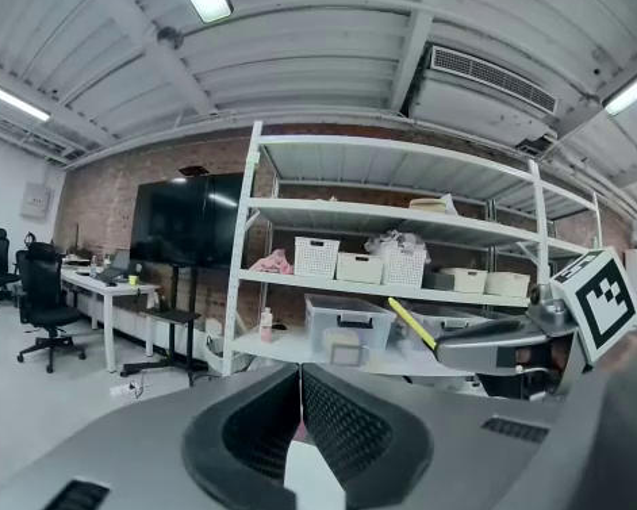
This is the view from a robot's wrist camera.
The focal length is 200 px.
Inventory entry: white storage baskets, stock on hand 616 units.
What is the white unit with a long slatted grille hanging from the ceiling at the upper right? An air conditioner
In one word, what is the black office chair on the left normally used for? Sitting
Is the spot at column 406, row 167 out past 2 m from the camera? no
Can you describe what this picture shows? A gripper's dark jaws are in the foreground of a room with white metal shelves of baskets and bins, a large black screen on a stand, and a desk with office chairs against a brick wall.
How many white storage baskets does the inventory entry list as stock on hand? The entry lists 616 units on hand.
